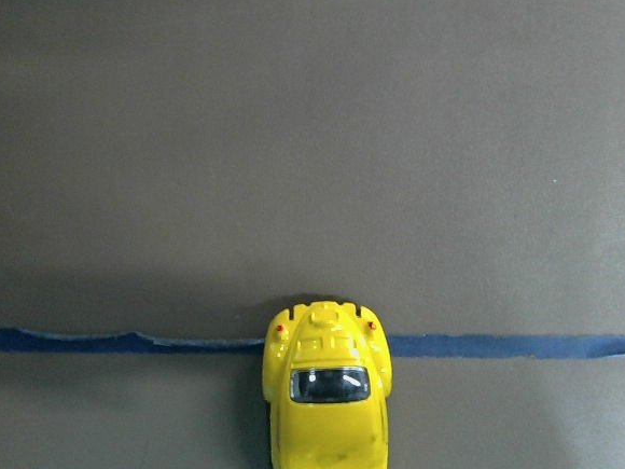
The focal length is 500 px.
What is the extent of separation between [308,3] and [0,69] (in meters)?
0.114

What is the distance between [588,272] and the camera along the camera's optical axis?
0.645 feet

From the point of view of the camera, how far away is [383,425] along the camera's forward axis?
16.5 cm

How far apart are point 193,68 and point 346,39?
0.056 meters

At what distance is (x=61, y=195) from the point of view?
0.609 feet

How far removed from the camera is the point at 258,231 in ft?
0.623

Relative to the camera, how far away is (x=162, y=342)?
194 millimetres

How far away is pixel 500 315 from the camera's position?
19.8 centimetres

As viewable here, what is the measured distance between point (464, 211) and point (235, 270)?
0.298ft

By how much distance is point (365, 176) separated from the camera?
0.617 feet

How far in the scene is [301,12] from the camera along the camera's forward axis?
7.02 inches

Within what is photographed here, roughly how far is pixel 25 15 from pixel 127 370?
13.6 centimetres

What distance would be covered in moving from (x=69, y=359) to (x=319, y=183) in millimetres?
120

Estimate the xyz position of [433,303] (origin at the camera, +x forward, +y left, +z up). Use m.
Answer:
(0.197, -0.048, -0.027)

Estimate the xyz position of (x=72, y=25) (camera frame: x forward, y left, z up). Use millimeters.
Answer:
(177, 86, 75)

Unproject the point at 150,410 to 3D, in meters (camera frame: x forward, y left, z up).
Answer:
(0.200, 0.065, -0.071)

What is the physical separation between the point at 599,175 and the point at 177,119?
161 millimetres

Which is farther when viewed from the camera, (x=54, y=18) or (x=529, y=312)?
(x=529, y=312)

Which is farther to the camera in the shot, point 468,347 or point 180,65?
point 468,347

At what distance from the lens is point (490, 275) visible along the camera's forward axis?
196 mm
